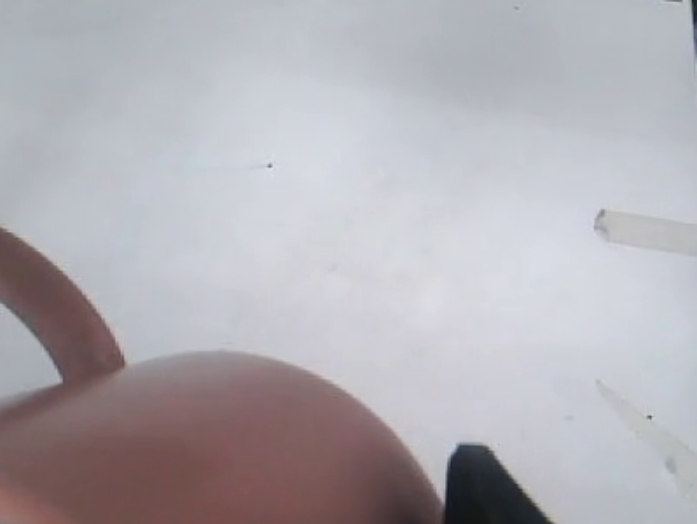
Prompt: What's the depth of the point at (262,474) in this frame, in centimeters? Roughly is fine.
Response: It's roughly 9 centimeters from the lens.

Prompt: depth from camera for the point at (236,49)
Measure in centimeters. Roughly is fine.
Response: Estimated at 46 centimeters.

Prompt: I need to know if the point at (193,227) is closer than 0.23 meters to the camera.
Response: No.

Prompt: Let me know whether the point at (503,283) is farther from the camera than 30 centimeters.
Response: Yes.

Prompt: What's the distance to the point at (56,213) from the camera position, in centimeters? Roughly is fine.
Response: 38 centimeters from the camera.

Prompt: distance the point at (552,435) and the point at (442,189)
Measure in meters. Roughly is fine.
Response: My estimate is 0.13 meters.

